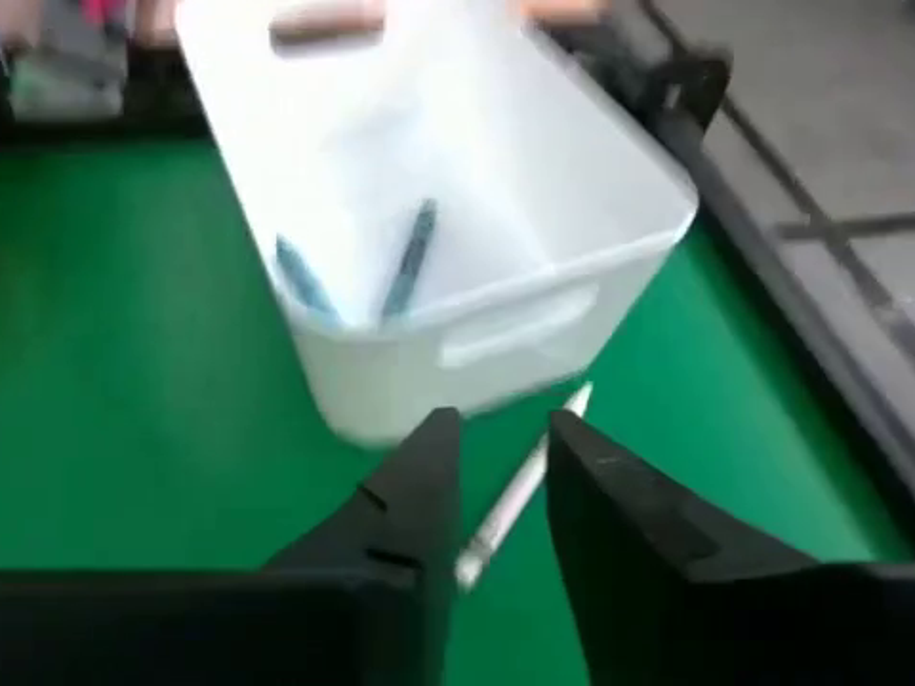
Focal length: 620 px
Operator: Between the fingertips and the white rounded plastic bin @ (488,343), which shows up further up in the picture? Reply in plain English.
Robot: In the picture, the white rounded plastic bin @ (488,343) appears further up.
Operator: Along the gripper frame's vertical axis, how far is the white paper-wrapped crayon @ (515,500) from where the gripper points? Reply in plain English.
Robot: In the end effector frame, the vertical misalignment between the approach axis and the white paper-wrapped crayon @ (515,500) is 0.076 m down.
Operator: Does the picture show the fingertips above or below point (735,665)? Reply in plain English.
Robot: In the picture, the fingertips are above point (735,665).
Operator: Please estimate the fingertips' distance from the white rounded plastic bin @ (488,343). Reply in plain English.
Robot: The white rounded plastic bin @ (488,343) is located 0.091 m from the end effector's fingertips.
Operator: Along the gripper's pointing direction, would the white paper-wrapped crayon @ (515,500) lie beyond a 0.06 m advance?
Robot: yes
